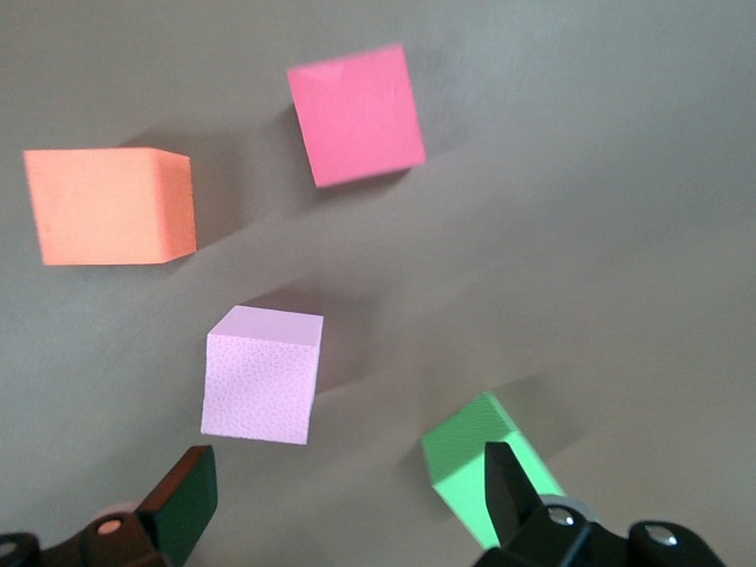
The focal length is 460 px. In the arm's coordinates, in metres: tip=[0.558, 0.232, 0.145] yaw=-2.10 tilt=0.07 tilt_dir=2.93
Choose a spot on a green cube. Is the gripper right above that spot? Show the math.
Green cube: at (455, 445)
Where the gripper would land: (357, 330)
Gap right in the picture ≈ 0.063 m
Gap up in the picture ≈ -0.071 m
Picture right, in the arm's axes = (cos(yaw), sin(yaw)) = (cos(-2.10), sin(-2.10)) = (-0.505, -0.863)
Picture up, in the arm's axes = (-sin(yaw), cos(yaw)) = (0.863, -0.505)
Move = gap right × picture right + gap up × picture up = 0.063 × (-0.505, -0.863) + (-0.071) × (0.863, -0.505) = (-0.093, -0.019) m
New position = tip + move = (0.558, 0.232) + (-0.093, -0.019) = (0.465, 0.213) m
Distance to move = √((-0.093)² + (-0.019)²) = 0.095 m
Lined up (within 0.02 m)? 0.095 ≥ 0.02, so no
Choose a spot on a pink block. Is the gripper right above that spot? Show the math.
Pink block: at (352, 100)
Where the gripper would land: (357, 330)
Gap right in the picture ≈ 0.001 m
Gap up in the picture ≈ 0.139 m
Picture right, in the arm's axes = (cos(yaw), sin(yaw)) = (cos(-2.10), sin(-2.10)) = (-0.505, -0.863)
Picture up, in the arm's axes = (-sin(yaw), cos(yaw)) = (0.863, -0.505)
Move = gap right × picture right + gap up × picture up = 0.001 × (-0.505, -0.863) + 0.139 × (0.863, -0.505) = (0.119, -0.071) m
New position = tip + move = (0.558, 0.232) + (0.119, -0.071) = (0.677, 0.161) m
Distance to move = √(0.119² + (-0.071)²) = 0.139 m
Lined up (within 0.02 m)? 0.139 ≥ 0.02, so no
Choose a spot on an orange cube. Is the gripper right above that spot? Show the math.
Orange cube: at (111, 206)
Where the gripper would land: (357, 330)
Gap right in the picture ≈ -0.124 m
Gap up in the picture ≈ 0.087 m
Picture right, in the arm's axes = (cos(yaw), sin(yaw)) = (cos(-2.10), sin(-2.10)) = (-0.505, -0.863)
Picture up, in the arm's axes = (-sin(yaw), cos(yaw)) = (0.863, -0.505)
Move = gap right × picture right + gap up × picture up = -0.124 × (-0.505, -0.863) + 0.087 × (0.863, -0.505) = (0.138, 0.063) m
New position = tip + move = (0.558, 0.232) + (0.138, 0.063) = (0.696, 0.295) m
Distance to move = √(0.138² + 0.063²) = 0.152 m
Lined up (within 0.02 m)? 0.152 ≥ 0.02, so no
